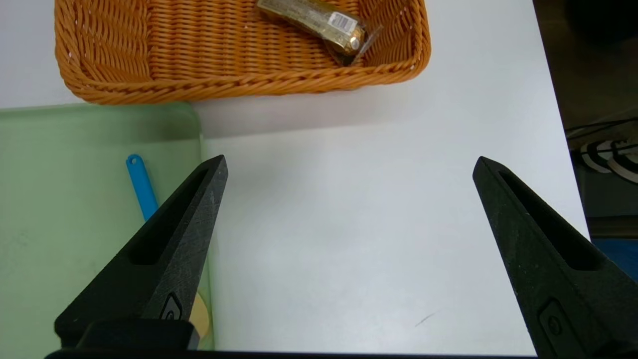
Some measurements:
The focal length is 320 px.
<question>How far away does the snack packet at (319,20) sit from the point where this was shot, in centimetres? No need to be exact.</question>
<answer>31 cm</answer>
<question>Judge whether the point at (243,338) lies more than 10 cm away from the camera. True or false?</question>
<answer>true</answer>
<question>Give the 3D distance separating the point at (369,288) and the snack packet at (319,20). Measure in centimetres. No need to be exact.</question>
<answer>27 cm</answer>
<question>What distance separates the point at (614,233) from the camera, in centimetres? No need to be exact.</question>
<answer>102 cm</answer>
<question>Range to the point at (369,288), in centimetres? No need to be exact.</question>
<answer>32 cm</answer>
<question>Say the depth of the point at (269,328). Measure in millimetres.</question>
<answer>306 mm</answer>
